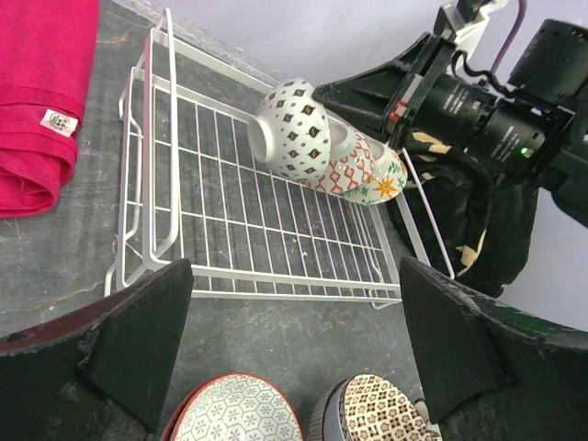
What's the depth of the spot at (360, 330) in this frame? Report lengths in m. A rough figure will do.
About 0.52 m from the camera.
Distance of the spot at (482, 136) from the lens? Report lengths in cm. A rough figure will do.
Close to 31 cm.
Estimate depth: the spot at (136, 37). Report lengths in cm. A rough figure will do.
Roughly 50 cm.
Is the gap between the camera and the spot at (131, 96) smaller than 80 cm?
yes
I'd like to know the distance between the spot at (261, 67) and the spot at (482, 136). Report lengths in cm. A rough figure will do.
I get 45 cm.
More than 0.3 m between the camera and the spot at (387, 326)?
yes
